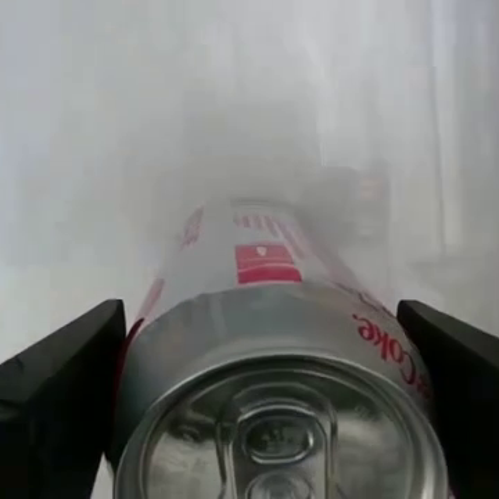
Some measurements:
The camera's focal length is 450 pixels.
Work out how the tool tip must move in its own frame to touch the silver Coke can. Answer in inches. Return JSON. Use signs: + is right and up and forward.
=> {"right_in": -0.2, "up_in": 0.7, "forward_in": -1.1}
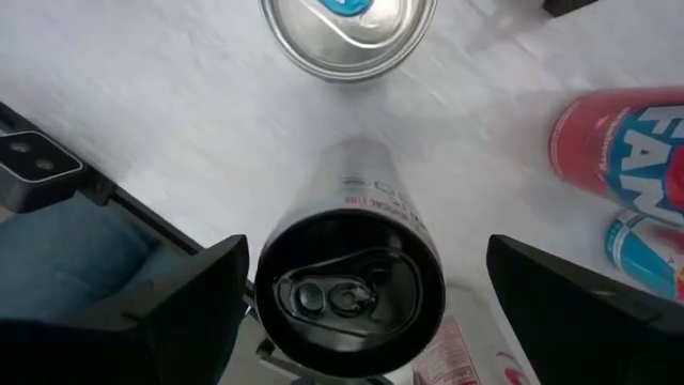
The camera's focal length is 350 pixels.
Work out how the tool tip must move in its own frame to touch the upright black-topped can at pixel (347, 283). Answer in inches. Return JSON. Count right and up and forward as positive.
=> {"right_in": -0.3, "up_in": -0.1, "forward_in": -0.6}
